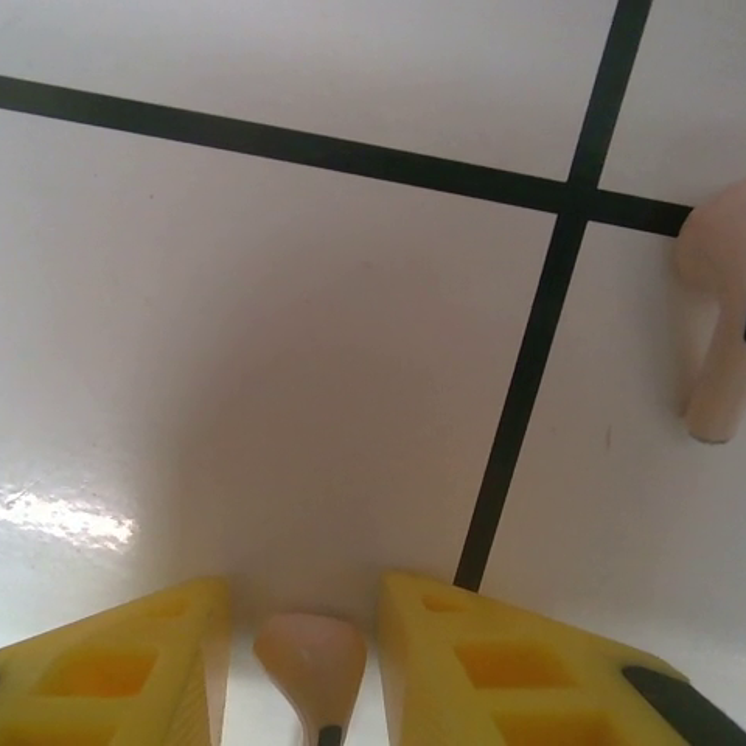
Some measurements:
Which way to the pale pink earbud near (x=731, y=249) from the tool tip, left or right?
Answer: Right.
